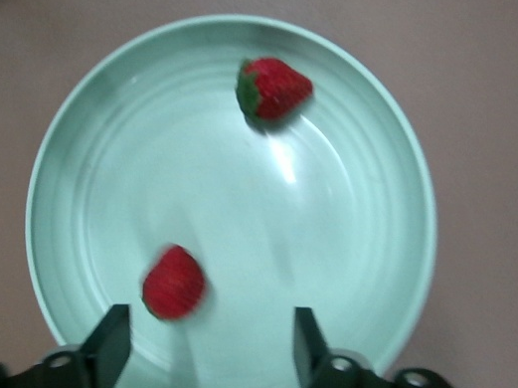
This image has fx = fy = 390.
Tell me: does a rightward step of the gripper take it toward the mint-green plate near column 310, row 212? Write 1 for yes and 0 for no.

1

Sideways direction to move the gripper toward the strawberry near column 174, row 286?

left

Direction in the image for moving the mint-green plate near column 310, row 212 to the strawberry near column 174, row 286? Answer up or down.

down

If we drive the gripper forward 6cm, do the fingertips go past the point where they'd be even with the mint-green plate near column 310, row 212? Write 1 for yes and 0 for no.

1

